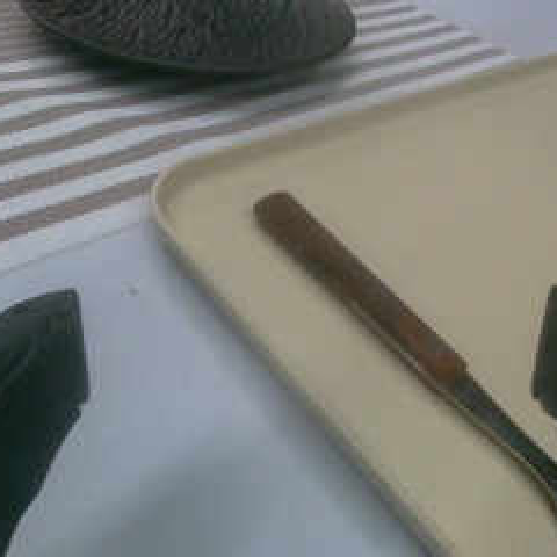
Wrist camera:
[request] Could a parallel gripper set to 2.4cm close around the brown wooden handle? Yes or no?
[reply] Yes.
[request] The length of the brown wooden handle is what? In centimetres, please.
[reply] I'd say 10cm.
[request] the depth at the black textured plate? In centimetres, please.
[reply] 32cm.
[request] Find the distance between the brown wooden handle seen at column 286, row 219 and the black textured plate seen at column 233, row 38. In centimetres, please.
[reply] Roughly 18cm in a straight line.
